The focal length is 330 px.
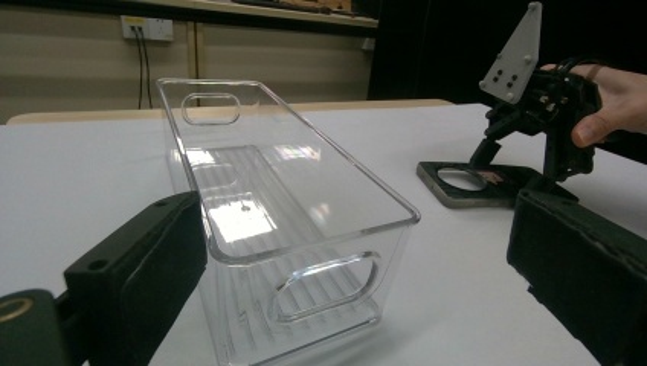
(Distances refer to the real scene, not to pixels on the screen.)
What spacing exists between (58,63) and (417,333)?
148.4 centimetres

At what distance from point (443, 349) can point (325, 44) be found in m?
1.86

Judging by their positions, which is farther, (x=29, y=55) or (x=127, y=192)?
(x=29, y=55)

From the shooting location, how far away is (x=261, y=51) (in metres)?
1.63

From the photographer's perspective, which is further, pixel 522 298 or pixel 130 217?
pixel 130 217

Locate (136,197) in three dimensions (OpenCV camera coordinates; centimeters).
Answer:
(-15.5, 1.2, 27.2)

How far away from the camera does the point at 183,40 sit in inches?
54.38

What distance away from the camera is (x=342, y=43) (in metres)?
1.90

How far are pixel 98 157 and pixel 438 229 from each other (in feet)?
1.07

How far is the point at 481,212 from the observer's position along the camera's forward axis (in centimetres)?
32.2

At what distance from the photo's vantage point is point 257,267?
0.13 metres

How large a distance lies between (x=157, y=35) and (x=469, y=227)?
141.8 cm

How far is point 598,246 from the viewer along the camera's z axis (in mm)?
65

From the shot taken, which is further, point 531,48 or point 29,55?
point 29,55

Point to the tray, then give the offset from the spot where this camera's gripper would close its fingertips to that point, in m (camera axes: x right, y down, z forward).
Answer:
(305, 153), offset (-0.024, -0.031, 0.149)

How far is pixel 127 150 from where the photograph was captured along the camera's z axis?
1.110 feet

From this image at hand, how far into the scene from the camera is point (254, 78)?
1.67 meters

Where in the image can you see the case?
(466, 183)

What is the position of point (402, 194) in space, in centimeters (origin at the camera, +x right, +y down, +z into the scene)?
(7.8, 1.1, 33.2)
